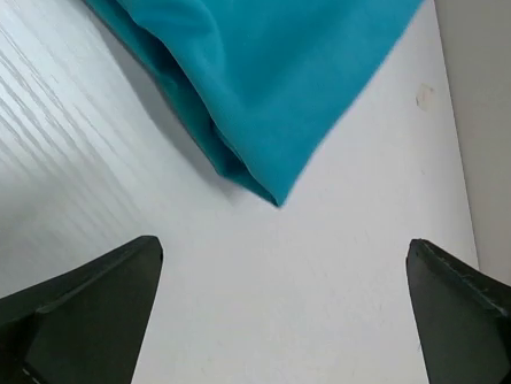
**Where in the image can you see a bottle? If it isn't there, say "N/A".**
N/A

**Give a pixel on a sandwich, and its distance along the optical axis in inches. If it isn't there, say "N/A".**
N/A

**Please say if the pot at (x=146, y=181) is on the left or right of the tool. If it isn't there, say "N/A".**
N/A

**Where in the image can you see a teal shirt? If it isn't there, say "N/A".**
(x=261, y=21)

